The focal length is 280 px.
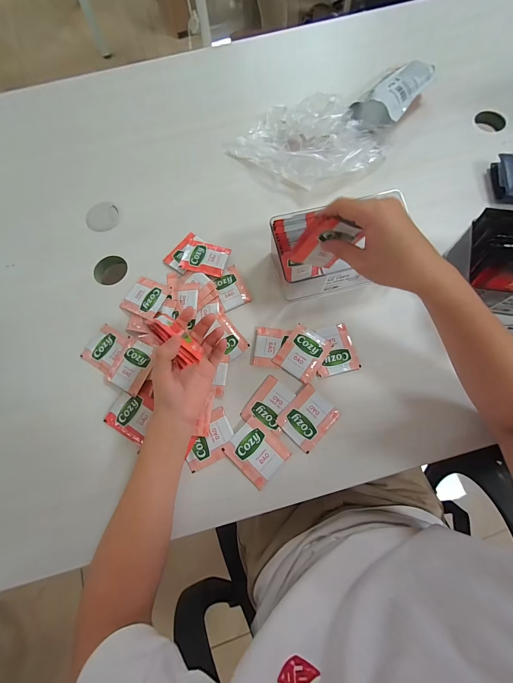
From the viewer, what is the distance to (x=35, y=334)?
0.662 m

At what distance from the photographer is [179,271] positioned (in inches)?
19.34

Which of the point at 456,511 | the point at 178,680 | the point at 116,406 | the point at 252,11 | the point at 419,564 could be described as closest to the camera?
the point at 178,680

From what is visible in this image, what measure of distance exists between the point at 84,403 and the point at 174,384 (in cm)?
60.2

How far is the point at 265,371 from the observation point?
0.435m

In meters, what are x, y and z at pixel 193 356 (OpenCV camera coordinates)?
(-0.078, 0.019, 0.349)

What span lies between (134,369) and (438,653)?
1.429 feet

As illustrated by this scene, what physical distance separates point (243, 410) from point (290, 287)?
0.216m

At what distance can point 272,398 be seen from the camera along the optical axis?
0.421m

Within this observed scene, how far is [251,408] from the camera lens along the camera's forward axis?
41.8cm

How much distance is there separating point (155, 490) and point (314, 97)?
0.761 meters

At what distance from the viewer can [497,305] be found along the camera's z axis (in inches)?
16.92

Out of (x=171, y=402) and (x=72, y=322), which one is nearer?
(x=171, y=402)

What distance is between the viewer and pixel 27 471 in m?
0.667

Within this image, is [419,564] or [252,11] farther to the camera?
[252,11]

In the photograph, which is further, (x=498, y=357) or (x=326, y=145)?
(x=326, y=145)

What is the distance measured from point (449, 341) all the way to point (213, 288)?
0.342 metres

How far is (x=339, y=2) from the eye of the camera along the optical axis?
1816 millimetres

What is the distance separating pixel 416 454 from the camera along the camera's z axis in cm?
41.6

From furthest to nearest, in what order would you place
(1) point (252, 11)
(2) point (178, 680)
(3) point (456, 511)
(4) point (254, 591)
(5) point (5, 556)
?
(1) point (252, 11) → (5) point (5, 556) → (3) point (456, 511) → (4) point (254, 591) → (2) point (178, 680)

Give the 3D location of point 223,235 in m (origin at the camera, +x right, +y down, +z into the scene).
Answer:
(-0.060, -0.194, 0.519)

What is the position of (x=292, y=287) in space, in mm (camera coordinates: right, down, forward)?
(60, -91, 475)

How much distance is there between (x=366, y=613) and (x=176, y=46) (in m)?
2.881
